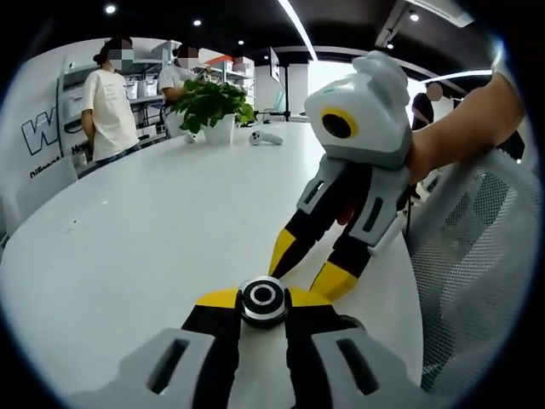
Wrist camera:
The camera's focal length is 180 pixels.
Checking: how far is the point at (x=241, y=230) from my camera right now?
8.8 in.
Looking at this photo, what's the depth of the point at (x=159, y=148)?
30.4 in.
Between the point at (x=220, y=121) and the wheel @ (x=263, y=299), which is at greater depth?
The point at (x=220, y=121).
What depth would a depth sensor at the camera report for the point at (x=302, y=77)?
173.4 in.
